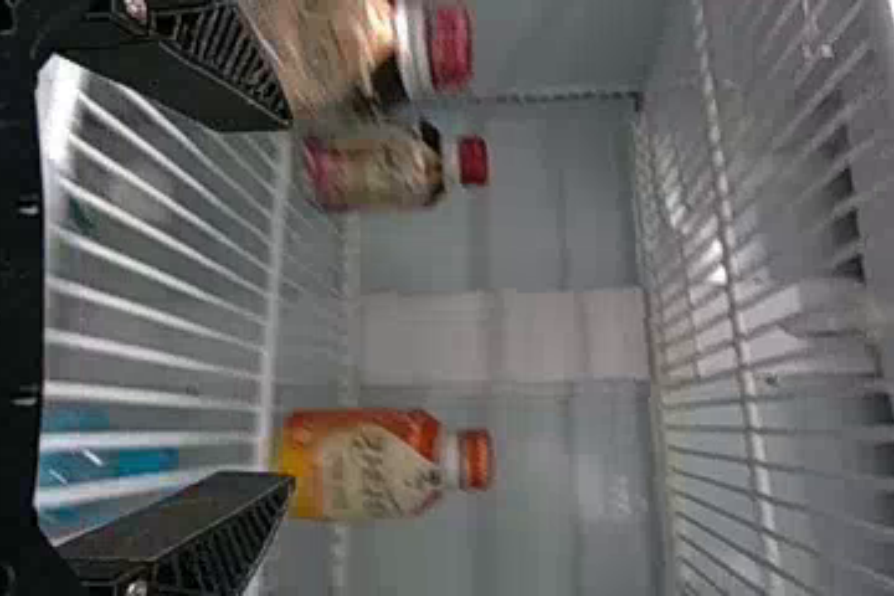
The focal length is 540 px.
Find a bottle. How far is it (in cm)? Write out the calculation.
Location: (376, 460)
Opposite edges: (276, 465), (492, 465)
Span in pixels = 492 - 276 = 216 px
True span ≈ 12.6 cm
Depth = focal length · true span / span in pixels = 540 · 12.6 / 216 = 31.5 cm
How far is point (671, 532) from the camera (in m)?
0.45
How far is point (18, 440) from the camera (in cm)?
7.5
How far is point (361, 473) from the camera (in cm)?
30.9
